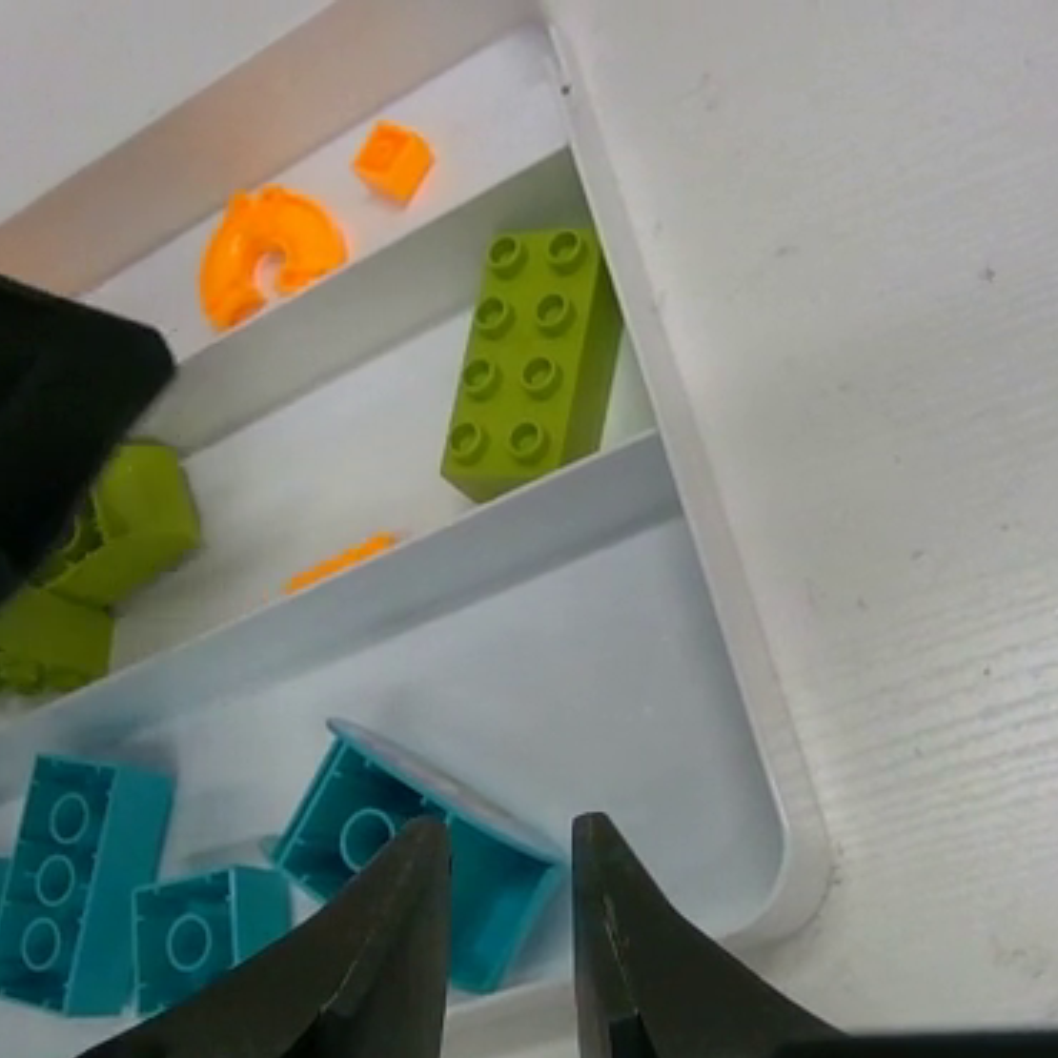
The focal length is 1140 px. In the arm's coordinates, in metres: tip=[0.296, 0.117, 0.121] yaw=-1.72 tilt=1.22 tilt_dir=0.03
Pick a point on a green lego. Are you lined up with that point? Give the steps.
Green lego: at (533, 393)
Where the gripper would land if it went straight down: (740, 914)
Gap right in the picture ≈ -0.033 m
Gap up in the picture ≈ 0.116 m
Picture right, in the arm's axes = (cos(yaw), sin(yaw)) = (cos(-1.72), sin(-1.72)) = (-0.149, -0.989)
Picture up, in the arm's axes = (-sin(yaw), cos(yaw)) = (0.989, -0.149)
Move = gap right · picture right + gap up · picture up = -0.033 · (-0.149, -0.989) + 0.116 · (0.989, -0.149) = (0.120, 0.015) m
New position = tip + move = (0.296, 0.117) + (0.120, 0.015) = (0.416, 0.132) m
Distance to move = √(0.120² + 0.015²) = 0.121 m
Lined up (within 0.02 m)? 0.121 ≥ 0.02, so no
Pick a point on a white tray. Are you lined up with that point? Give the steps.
White tray: at (559, 644)
Where the gripper would land if it went straight down: (740, 914)
Gap right in the picture ≈ -0.039 m
Gap up in the picture ≈ 0.064 m
Picture right, in the arm's axes = (cos(yaw), sin(yaw)) = (cos(-1.72), sin(-1.72)) = (-0.149, -0.989)
Picture up, in the arm's axes = (-sin(yaw), cos(yaw)) = (0.989, -0.149)
Move = gap right · picture right + gap up · picture up = -0.039 · (-0.149, -0.989) + 0.064 · (0.989, -0.149) = (0.069, 0.029) m
New position = tip + move = (0.296, 0.117) + (0.069, 0.029) = (0.365, 0.146) m
Distance to move = √(0.069² + 0.029²) = 0.075 m
Lined up (within 0.02 m)? 0.075 ≥ 0.02, so no
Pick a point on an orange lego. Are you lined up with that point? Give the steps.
Orange lego: at (287, 227)
Where the gripper would land if it went straight down: (740, 914)
Gap right in the picture ≈ -0.115 m
Gap up in the picture ≈ 0.198 m
Picture right, in the arm's axes = (cos(yaw), sin(yaw)) = (cos(-1.72), sin(-1.72)) = (-0.149, -0.989)
Picture up, in the arm's axes = (-sin(yaw), cos(yaw)) = (0.989, -0.149)
Move = gap right · picture right + gap up · picture up = -0.115 · (-0.149, -0.989) + 0.198 · (0.989, -0.149) = (0.213, 0.084) m
New position = tip + move = (0.296, 0.117) + (0.213, 0.084) = (0.509, 0.201) m
Distance to move = √(0.213² + 0.084²) = 0.229 m
Lined up (within 0.02 m)? 0.229 ≥ 0.02, so no
